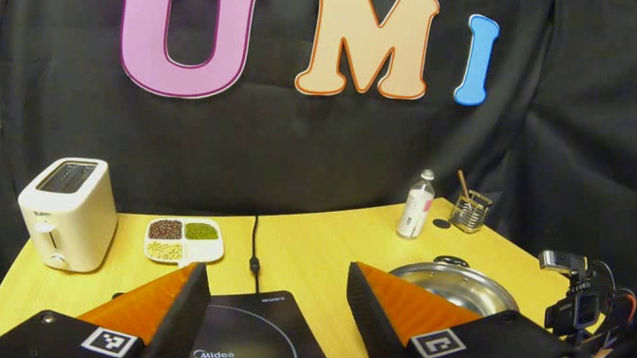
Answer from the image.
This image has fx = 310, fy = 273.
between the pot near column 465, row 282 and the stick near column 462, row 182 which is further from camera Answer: the stick
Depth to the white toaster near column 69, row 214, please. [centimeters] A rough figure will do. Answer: 33cm
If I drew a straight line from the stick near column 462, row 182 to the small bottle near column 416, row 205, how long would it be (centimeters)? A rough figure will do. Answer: 21cm
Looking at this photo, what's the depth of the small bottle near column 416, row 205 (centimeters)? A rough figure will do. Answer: 65cm
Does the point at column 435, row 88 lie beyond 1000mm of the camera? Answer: no
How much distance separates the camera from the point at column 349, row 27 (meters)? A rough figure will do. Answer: 0.53m
